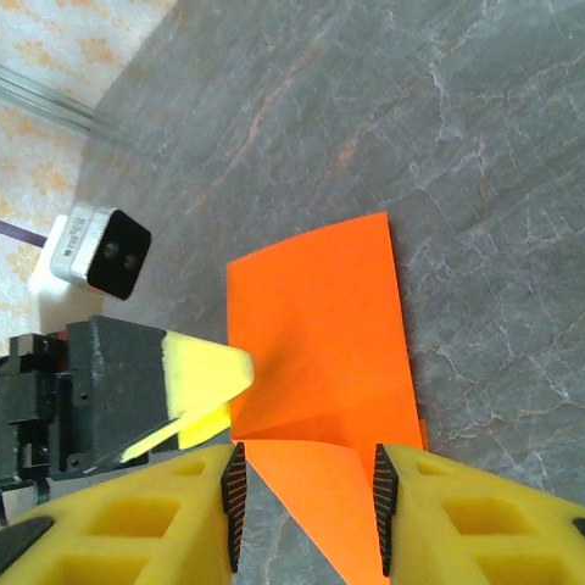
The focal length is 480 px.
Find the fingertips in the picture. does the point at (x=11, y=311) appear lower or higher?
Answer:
In the picture, the point at (x=11, y=311) appears higher than the fingertips.
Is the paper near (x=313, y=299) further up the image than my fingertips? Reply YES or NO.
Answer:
YES.
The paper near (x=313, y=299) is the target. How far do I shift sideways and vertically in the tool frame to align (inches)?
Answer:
You'd move 0.1in to the right and 1.5in down.
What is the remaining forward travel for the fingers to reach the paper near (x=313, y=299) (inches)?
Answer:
Around 5.8in to go.
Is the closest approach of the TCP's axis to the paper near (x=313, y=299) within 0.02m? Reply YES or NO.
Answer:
NO
